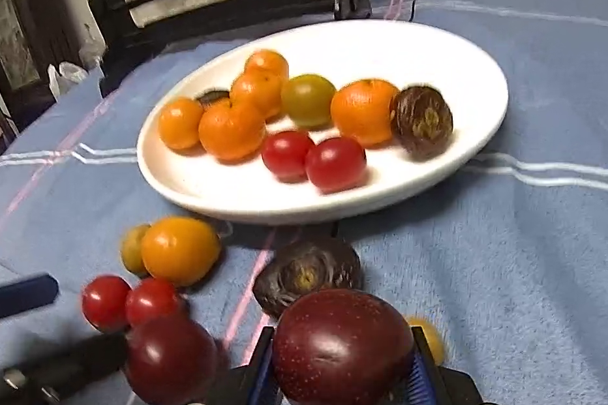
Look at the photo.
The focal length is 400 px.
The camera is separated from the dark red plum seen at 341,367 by 4 inches.
